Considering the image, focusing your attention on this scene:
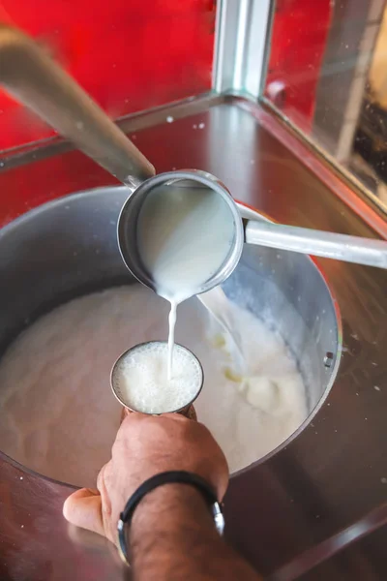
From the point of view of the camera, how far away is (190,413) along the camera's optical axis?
2.07 ft

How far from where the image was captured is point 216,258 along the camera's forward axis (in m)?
0.64

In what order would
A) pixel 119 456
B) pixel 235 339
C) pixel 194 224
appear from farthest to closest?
pixel 235 339, pixel 194 224, pixel 119 456

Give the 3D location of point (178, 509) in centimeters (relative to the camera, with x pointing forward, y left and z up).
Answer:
(46, 1, -17)

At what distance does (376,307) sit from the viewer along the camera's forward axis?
0.75 metres

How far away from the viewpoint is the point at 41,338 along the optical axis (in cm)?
91

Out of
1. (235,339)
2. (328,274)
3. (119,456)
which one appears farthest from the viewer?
(235,339)

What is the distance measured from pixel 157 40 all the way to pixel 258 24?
17cm

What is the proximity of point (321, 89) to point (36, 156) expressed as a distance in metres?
0.49

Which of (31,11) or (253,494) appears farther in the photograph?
(31,11)

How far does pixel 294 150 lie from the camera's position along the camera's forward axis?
0.95 meters

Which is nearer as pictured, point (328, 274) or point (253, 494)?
point (253, 494)

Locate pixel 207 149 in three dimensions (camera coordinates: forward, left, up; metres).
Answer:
(0.96, -0.02, 0.23)

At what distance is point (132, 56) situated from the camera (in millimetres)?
908

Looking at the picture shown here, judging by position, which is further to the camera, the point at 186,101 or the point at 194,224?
the point at 186,101

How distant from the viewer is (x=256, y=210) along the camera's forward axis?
85cm

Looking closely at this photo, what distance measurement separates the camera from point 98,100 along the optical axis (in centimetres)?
93

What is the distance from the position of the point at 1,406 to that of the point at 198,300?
0.36 metres

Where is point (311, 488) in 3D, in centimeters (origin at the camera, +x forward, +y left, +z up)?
(58, -12, -20)

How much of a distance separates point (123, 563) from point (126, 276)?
0.54 metres

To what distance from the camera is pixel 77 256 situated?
0.93 meters

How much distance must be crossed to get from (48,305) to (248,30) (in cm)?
56

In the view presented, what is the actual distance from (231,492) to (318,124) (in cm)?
65
